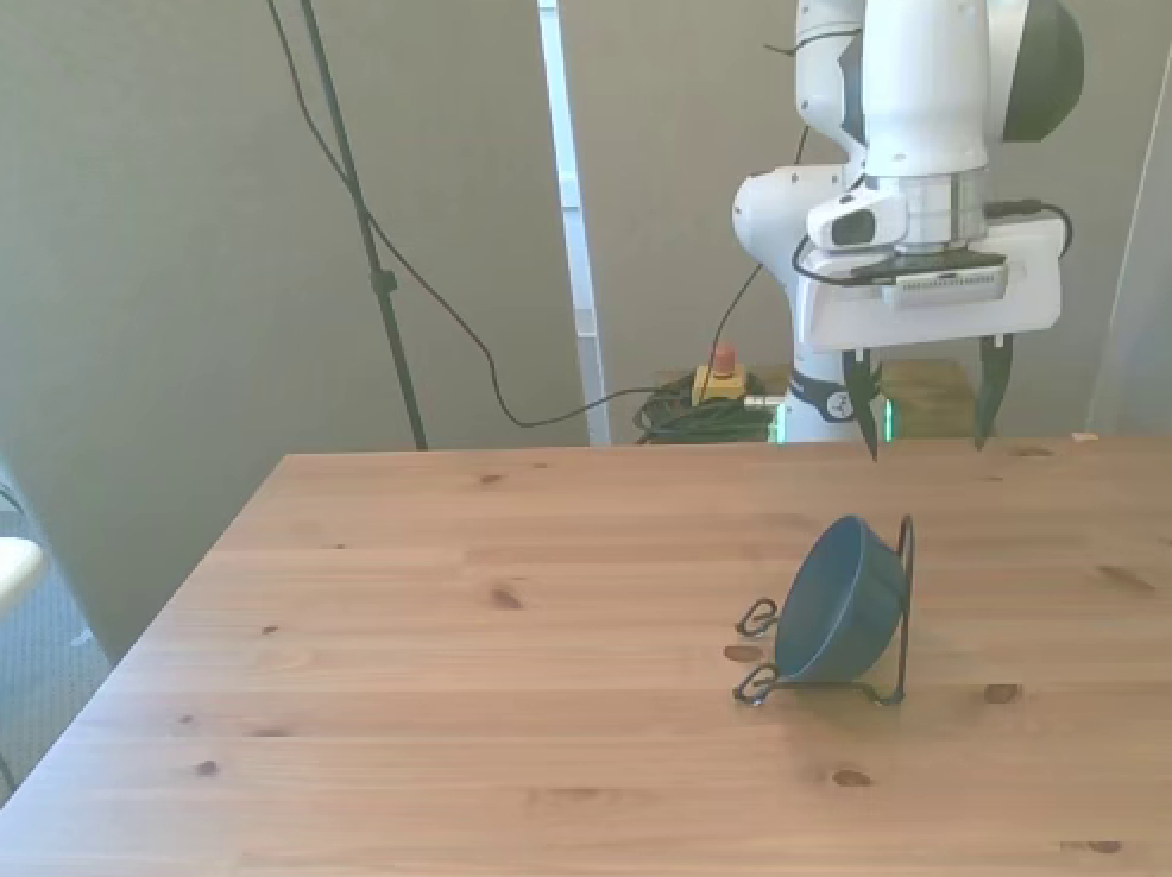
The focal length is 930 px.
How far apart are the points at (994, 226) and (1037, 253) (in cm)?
3.6
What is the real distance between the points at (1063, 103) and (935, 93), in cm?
14.5
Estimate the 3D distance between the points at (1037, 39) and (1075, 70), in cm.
3.8
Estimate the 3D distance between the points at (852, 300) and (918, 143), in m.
0.118
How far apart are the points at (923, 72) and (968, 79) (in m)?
0.031
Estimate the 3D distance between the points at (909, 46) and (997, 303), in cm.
19.3
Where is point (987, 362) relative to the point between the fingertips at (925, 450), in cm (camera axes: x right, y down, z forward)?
3.7, -6.5, -4.5
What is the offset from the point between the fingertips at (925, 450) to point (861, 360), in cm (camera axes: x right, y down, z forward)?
-6.1, -6.7, -4.6
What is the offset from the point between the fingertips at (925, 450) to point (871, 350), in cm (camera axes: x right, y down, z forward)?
-5.4, -7.4, -4.9
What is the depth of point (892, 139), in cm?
63.4
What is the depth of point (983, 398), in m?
0.736
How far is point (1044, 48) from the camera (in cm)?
66.7
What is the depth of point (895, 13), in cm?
59.8
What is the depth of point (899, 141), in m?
0.632
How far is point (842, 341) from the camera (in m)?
0.708
